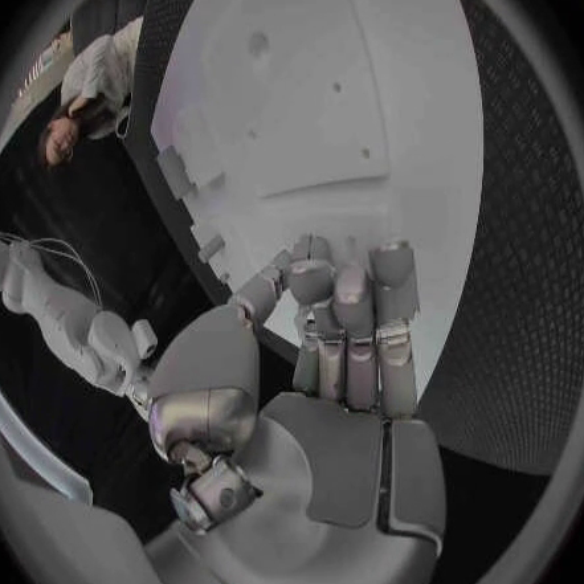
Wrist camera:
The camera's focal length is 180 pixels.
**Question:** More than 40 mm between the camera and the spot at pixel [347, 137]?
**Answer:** yep

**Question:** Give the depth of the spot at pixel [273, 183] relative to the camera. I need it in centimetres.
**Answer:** 12.9 cm

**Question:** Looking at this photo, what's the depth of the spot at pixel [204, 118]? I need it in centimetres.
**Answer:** 12.8 cm

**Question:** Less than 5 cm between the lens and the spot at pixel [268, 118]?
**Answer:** nope

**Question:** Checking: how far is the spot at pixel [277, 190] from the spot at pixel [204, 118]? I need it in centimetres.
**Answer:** 9.9 cm

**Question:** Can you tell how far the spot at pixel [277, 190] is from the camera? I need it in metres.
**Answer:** 0.131 m

